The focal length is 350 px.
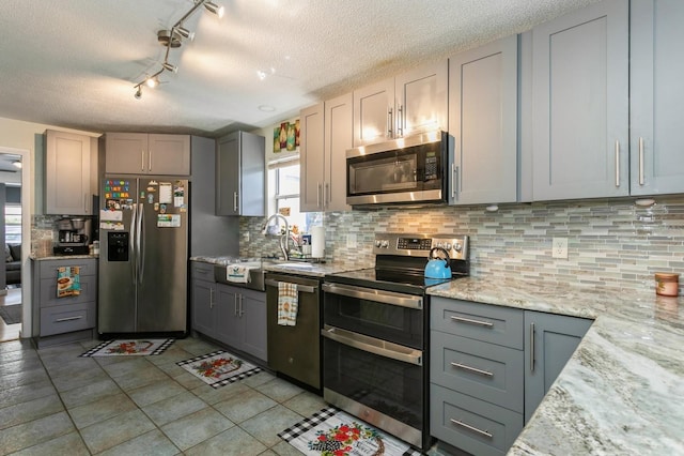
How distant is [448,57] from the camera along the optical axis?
222cm

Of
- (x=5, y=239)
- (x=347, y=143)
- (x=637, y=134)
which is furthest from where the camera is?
(x=5, y=239)

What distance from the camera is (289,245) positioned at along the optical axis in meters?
3.62

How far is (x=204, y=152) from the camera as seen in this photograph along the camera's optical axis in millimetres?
4105

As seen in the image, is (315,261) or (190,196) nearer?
(315,261)

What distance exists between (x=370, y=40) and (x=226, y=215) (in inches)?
107

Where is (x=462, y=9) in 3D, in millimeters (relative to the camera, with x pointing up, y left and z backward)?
(1145, -630, -1859)

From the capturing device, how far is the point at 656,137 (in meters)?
1.49

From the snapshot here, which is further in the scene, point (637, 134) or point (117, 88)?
point (117, 88)

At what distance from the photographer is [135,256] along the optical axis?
12.4ft

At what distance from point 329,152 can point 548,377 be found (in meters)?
2.05

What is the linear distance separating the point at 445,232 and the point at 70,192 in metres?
4.07

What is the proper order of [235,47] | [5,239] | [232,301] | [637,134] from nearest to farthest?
1. [637,134]
2. [235,47]
3. [232,301]
4. [5,239]

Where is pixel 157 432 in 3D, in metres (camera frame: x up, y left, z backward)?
(-1.20, 1.08, -2.09)

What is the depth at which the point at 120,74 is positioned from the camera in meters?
2.66

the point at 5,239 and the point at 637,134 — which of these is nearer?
the point at 637,134

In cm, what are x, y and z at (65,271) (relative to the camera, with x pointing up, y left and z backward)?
(-45, 286, -368)

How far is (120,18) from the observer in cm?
196

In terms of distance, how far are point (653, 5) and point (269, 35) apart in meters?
1.86

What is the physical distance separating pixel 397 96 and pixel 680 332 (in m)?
1.88

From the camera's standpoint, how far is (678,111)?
145cm

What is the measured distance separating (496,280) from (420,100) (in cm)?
122

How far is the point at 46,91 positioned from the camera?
9.82 feet
